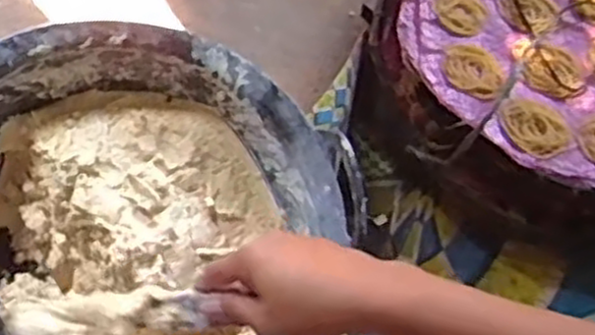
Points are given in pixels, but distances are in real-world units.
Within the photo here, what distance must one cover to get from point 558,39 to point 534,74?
5.7cm

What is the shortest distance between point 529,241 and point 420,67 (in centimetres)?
22.3

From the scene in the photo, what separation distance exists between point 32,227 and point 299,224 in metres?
0.271

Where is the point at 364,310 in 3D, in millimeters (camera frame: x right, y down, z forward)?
(39, 87, 493)

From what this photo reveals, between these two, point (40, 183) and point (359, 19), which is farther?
point (359, 19)

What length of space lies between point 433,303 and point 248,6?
1.918ft

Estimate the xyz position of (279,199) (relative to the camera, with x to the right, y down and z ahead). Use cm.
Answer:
(-1.9, 3.1, 77.6)

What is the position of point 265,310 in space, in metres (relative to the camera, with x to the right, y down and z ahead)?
(-0.022, 0.091, 0.509)

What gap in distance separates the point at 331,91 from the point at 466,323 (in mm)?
406

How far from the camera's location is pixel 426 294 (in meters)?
0.488

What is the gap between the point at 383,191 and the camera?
920 millimetres

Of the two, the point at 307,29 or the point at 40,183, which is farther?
the point at 307,29

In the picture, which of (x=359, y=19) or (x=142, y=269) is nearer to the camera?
(x=142, y=269)

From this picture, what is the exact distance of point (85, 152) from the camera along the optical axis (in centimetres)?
75.8

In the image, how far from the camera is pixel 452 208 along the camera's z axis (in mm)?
905

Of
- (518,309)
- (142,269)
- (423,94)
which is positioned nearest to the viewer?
(518,309)

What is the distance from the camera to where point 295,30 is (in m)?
0.974

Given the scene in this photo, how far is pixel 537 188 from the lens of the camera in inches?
33.91

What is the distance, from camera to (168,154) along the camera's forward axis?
76.9 cm

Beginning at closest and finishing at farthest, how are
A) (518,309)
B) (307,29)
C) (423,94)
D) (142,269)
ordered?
(518,309)
(142,269)
(423,94)
(307,29)

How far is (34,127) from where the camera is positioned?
2.528ft

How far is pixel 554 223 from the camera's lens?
88.8cm

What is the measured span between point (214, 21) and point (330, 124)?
0.240 m
